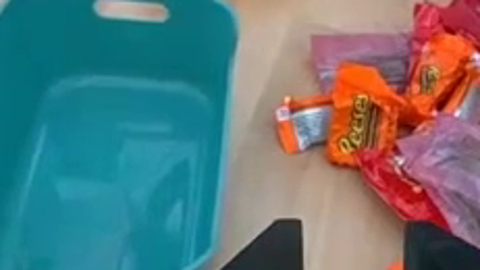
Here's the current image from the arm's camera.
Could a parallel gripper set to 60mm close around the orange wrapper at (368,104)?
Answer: Yes.
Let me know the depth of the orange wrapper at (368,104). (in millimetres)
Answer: It's about 445mm away.
